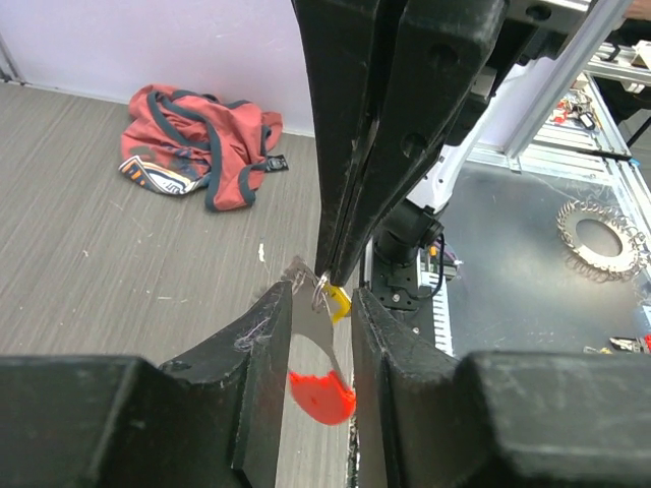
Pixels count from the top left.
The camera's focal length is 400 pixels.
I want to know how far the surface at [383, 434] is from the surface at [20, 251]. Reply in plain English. Approximately 65.1cm.
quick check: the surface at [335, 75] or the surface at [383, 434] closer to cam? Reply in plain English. I'd say the surface at [383, 434].
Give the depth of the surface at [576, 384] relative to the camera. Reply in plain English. It's 3.4cm away.
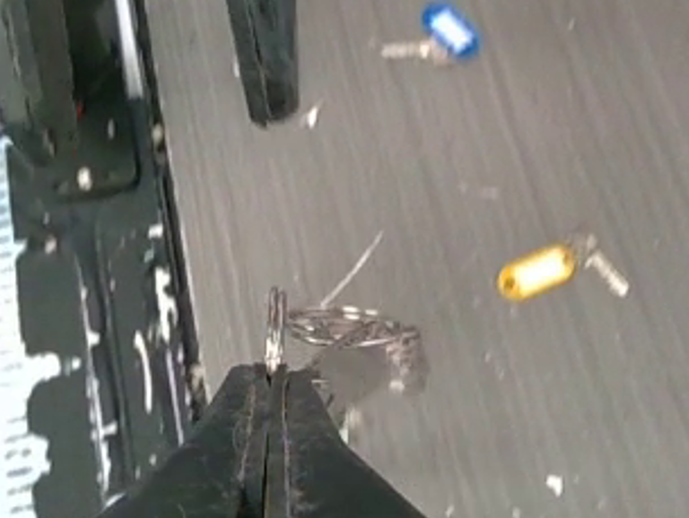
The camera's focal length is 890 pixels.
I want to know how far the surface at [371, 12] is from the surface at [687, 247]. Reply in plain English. Approximately 26.2cm.
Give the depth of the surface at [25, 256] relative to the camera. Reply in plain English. It's 57.0cm away.
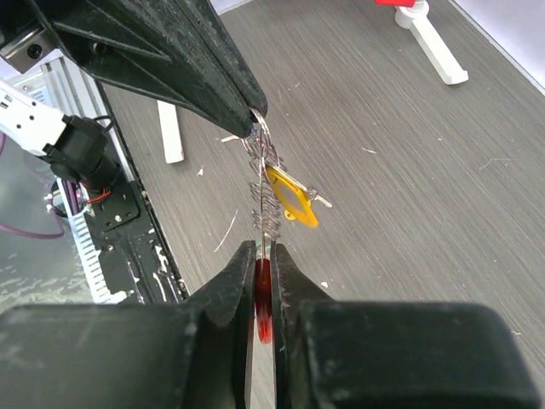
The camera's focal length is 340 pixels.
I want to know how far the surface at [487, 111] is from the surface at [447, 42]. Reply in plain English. Approximately 16.5cm.
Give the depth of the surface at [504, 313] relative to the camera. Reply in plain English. It's 47.5cm away.
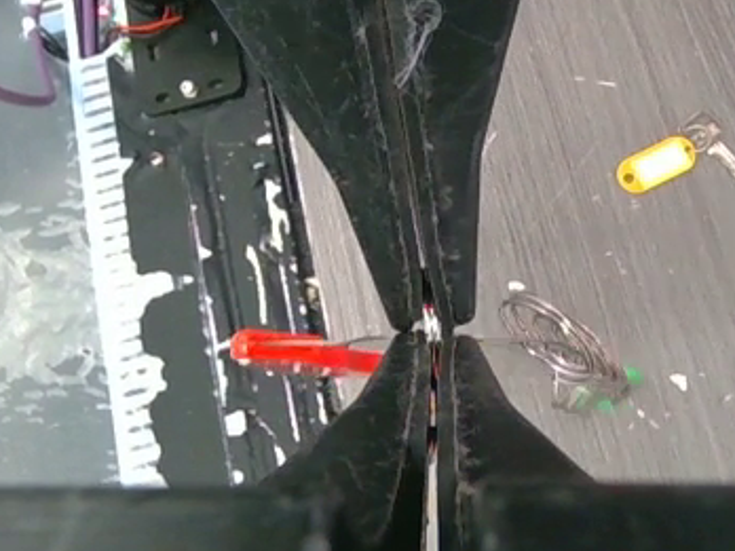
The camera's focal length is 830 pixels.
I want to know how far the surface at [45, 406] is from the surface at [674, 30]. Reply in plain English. Approximately 44.9cm.
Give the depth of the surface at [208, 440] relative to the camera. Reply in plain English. It's 49.9cm away.
